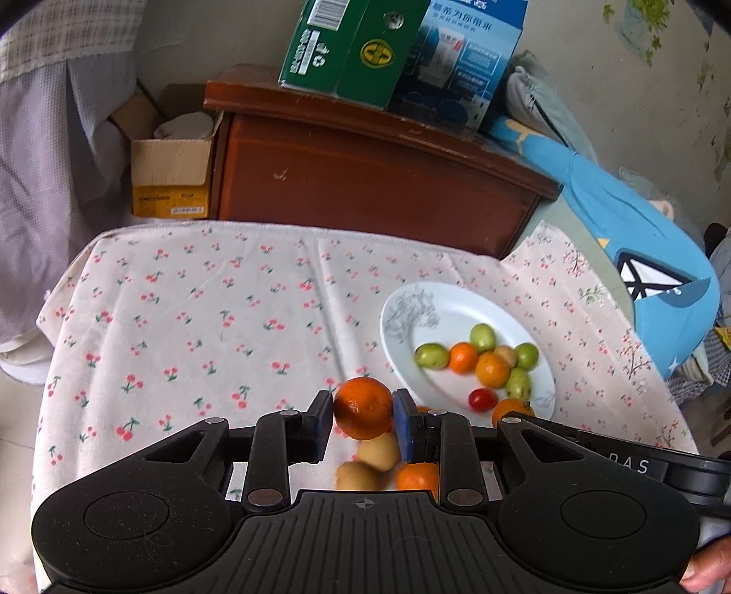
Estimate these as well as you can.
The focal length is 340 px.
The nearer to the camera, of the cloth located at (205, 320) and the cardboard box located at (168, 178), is the cloth.
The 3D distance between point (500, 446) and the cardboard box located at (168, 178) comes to 52.0 cm.
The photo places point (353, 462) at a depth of 20.3 cm.
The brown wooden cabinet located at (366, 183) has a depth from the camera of 38.5 cm.
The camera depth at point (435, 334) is 34.7 cm.
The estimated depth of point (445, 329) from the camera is 35.8 cm.
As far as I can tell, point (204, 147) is 40.3 cm from the camera.
